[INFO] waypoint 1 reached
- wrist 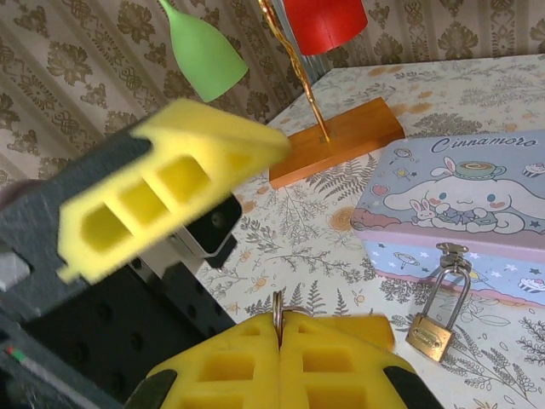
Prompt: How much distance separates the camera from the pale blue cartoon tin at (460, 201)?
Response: 26.6 cm

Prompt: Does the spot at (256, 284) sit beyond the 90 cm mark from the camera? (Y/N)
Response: N

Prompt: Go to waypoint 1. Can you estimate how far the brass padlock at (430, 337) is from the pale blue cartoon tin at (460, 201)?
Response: 11.1 cm

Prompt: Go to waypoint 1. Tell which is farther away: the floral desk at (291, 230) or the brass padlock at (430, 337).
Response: the floral desk

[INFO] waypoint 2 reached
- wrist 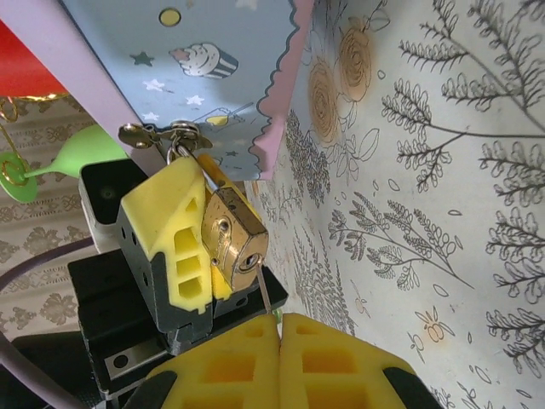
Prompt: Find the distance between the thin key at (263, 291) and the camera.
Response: 17.2 cm

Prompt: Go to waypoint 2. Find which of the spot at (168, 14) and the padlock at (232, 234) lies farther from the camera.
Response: the padlock at (232, 234)

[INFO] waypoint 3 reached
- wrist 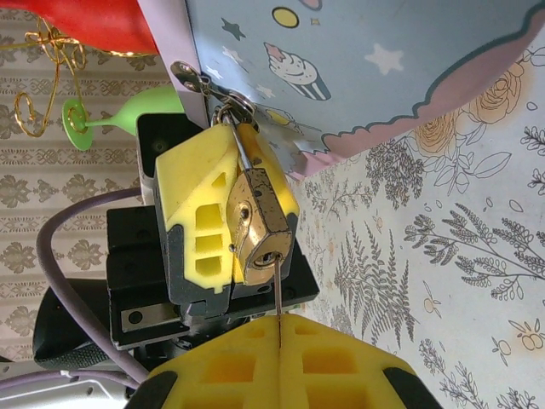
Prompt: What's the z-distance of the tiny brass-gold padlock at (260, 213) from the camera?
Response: 9.5 cm

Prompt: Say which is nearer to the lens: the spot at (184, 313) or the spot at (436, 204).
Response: the spot at (184, 313)

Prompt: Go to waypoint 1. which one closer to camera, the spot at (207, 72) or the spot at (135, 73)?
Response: the spot at (207, 72)

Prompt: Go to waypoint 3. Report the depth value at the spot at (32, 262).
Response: 71.3 cm

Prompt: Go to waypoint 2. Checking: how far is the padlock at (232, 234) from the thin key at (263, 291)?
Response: 6.8 cm

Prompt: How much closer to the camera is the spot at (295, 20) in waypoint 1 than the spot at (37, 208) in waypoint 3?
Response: 34.5 cm

